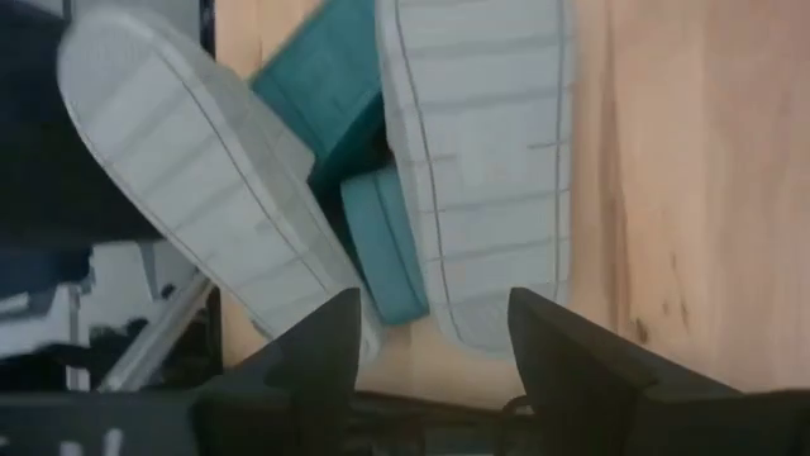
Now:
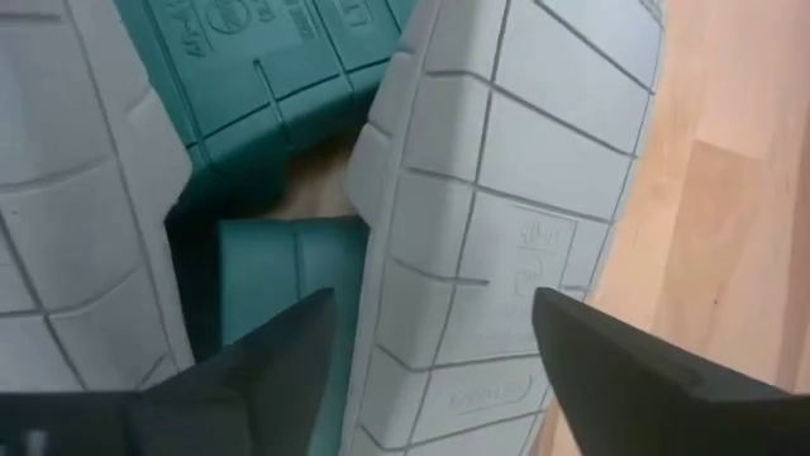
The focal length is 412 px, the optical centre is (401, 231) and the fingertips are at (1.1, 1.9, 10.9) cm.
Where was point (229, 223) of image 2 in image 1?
[344, 180]
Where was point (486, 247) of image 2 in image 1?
[442, 134]
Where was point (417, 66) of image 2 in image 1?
[381, 64]
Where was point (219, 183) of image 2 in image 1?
[336, 161]
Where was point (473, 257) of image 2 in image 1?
[435, 143]
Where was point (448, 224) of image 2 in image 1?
[409, 132]
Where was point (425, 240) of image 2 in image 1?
[407, 147]
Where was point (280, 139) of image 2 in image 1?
[357, 130]
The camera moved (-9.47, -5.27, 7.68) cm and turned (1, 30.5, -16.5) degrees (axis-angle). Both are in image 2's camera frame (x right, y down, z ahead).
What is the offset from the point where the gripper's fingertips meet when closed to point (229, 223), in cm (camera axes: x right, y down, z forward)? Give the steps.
In image 1: (344, 180)
Lens distortion: small
With the camera's turn undone = (344, 180) rotated by (-1, -30.5, 16.5) degrees = (102, 121)
Parallax in x = 102 − 229 = -127 px
Pixels from centre = 102 − 401 = -299 px
Depth = (focal length × move right − pixels from centre × move ahead) / parallax = (412 × (-9.47) − (-299) × 7.68) / (-127) = (-3901.64 − (-2296.32)) / (-127) = -1605.32 / (-127) = 12.6 cm
Right of the camera = (x − centre x) × depth / focal length = (229 − 401) × 12.6 / 412 = -5.3 cm
Down from the camera = (y − centre y) × depth / focal length = (223 − 231) × 12.6 / 412 = -0.2 cm
From the fingertips = (right, down, depth) − fingertips = (-5.3, -0.2, 12.6) − (1.1, 1.9, 10.9) = (-6.4, -2.1, 1.7) cm
Between the fingers? no
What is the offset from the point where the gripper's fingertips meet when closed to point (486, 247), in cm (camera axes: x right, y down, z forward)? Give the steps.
In image 1: (442, 134)
Lens distortion: small
With the camera's turn undone = (442, 134) rotated by (-1, -30.5, 16.5) degrees = (243, 118)
Parallax in x = 243 − 486 = -243 px
Pixels from centre = 243 − 401 = -158 px
Depth = (focal length × move right − pixels from centre × move ahead) / parallax = (412 × (-9.47) − (-158) × 7.68) / (-243) = (-3901.64 − (-1213.44)) / (-243) = -2688.2 / (-243) = 11.1 cm
Right of the camera = (x − centre x) × depth / focal length = (486 − 401) × 11.1 / 412 = 2.3 cm
Down from the camera = (y − centre y) × depth / focal length = (247 − 231) × 11.1 / 412 = 0.4 cm
From the fingertips = (right, down, depth) − fingertips = (2.3, 0.4, 11.1) − (1.1, 1.9, 10.9) = (1.2, -1.5, 0.2) cm
Between the fingers? maybe
